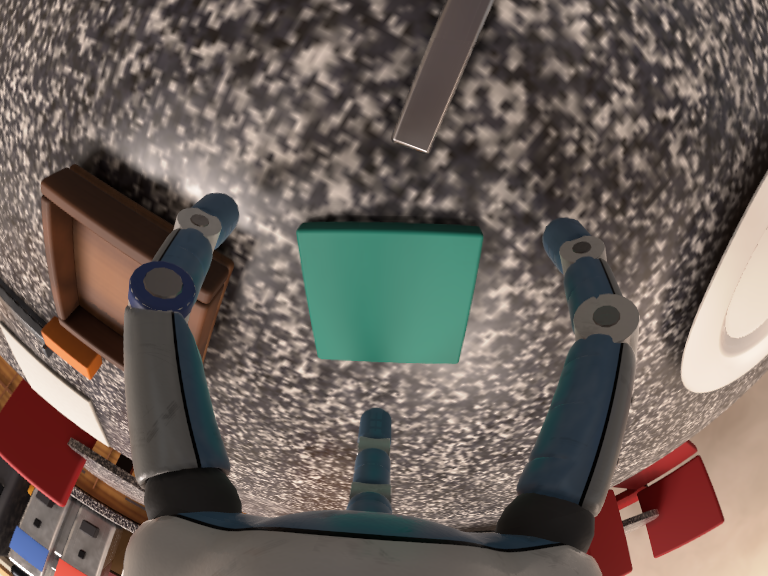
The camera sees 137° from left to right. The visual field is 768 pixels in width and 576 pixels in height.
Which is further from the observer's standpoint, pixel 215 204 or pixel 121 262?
pixel 121 262

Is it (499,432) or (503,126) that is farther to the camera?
(499,432)

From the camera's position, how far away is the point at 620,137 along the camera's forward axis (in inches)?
4.10

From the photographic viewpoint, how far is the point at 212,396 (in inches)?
9.07

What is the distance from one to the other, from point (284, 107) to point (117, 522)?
7.524ft

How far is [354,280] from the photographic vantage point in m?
0.144

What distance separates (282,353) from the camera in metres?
0.190

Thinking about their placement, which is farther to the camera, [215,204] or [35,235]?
[35,235]

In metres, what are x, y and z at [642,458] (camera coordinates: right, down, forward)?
(0.363, 0.240, 0.301)

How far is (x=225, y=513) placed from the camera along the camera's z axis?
0.123ft

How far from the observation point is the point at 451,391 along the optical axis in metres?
0.203

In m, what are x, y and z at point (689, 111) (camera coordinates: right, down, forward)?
(0.149, -0.086, 0.088)

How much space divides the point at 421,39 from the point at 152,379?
0.131m

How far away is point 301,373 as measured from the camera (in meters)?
0.200

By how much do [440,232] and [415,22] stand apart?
0.085 m

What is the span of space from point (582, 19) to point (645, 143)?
2.49 inches

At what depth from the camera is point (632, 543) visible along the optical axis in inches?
60.93

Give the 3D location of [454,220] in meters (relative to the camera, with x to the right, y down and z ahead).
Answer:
(0.031, -0.029, 0.135)

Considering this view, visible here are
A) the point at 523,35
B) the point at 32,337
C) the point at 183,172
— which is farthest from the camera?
the point at 32,337

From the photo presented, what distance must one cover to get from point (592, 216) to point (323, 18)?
14.4cm

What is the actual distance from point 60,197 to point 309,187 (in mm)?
138

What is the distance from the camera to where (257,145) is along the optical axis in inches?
4.69

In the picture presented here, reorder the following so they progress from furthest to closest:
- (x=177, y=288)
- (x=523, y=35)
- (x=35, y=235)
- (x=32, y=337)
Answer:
(x=32, y=337) > (x=35, y=235) > (x=523, y=35) > (x=177, y=288)
